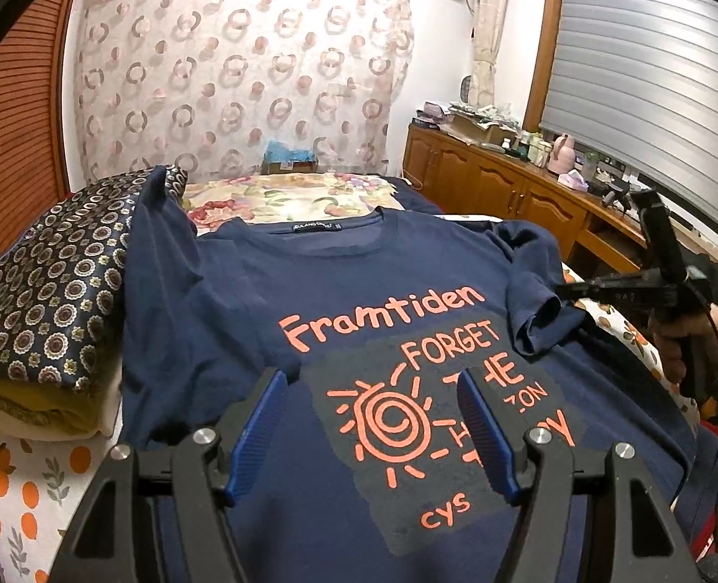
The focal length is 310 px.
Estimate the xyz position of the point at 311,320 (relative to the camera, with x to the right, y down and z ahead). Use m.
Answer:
(-0.038, 0.023, 0.249)

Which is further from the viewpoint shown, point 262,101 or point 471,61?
point 471,61

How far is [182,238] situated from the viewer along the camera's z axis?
9.59 inches

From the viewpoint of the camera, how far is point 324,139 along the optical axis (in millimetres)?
1951

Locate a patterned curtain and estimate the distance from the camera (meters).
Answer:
(233, 65), 1.434 meters

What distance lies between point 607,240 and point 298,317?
132.3 centimetres

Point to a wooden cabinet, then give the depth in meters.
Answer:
(503, 177), 1.438 meters

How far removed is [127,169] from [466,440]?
225.5cm

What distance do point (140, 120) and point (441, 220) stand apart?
2.01 metres

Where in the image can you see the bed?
(45, 483)

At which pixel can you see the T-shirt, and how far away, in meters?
(284, 279), 0.285 meters

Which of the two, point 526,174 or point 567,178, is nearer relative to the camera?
point 567,178

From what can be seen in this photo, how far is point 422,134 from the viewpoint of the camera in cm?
200.3

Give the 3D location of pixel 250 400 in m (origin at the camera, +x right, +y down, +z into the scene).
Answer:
(-0.035, 0.034, 0.090)

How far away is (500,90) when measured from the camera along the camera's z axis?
5.515ft

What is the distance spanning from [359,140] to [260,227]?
1.94 m

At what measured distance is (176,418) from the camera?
0.15 meters

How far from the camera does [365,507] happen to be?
138 mm

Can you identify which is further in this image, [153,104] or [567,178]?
[153,104]

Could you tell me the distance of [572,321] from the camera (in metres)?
0.26

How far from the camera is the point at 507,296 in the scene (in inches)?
11.89
